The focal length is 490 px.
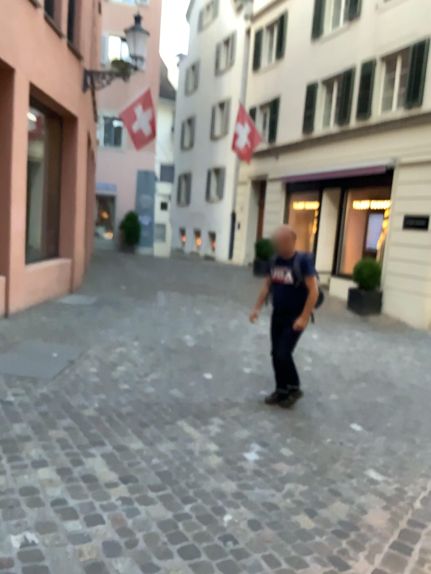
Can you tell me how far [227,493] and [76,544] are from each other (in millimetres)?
931

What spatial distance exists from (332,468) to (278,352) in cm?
125

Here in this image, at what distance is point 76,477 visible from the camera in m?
2.59

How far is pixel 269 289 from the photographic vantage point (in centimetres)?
435

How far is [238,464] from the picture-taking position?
3080 mm

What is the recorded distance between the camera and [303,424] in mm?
4039

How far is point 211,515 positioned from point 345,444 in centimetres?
172

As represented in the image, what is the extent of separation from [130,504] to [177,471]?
487 mm

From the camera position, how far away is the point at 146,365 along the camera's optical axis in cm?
485

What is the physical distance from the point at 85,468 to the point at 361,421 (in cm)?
274

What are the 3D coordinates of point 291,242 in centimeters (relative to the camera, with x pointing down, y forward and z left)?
(-34, 428, -68)

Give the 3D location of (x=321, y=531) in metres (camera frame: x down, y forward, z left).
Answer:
(1.27, 2.45, -0.54)

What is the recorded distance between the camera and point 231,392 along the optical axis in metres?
4.39

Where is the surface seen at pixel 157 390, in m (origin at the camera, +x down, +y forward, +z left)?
(0.96, 4.24, 0.50)

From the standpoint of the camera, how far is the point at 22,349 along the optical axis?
4586mm

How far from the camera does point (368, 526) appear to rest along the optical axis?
2.58 metres

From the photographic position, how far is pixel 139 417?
361 centimetres
